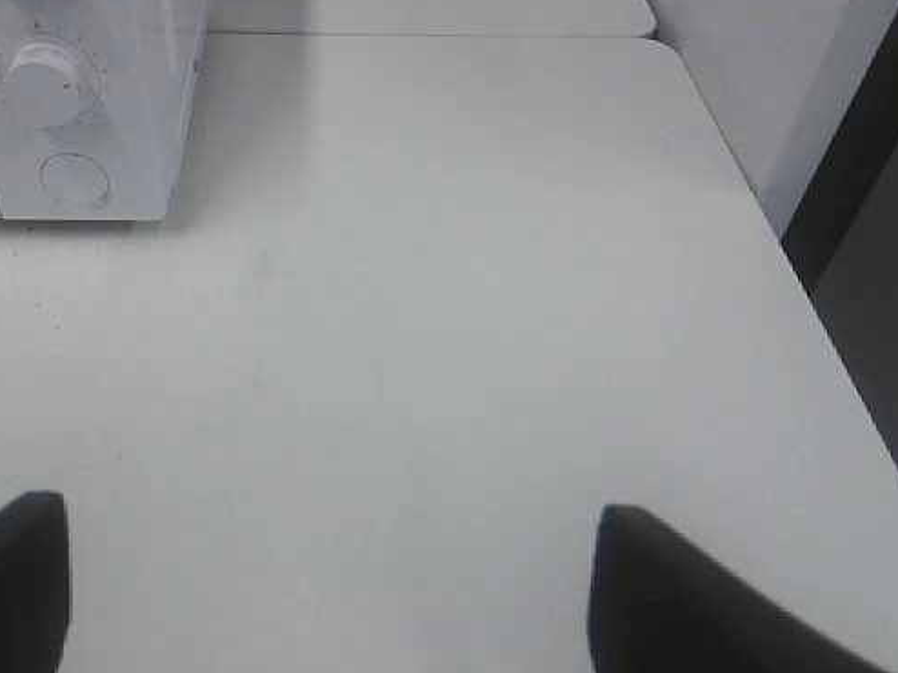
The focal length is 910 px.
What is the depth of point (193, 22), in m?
0.594
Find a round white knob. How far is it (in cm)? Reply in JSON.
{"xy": [51, 86], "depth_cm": 43.0}
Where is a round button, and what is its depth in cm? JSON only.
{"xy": [75, 180], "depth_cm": 48.8}
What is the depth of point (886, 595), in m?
0.375
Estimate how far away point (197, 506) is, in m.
0.401
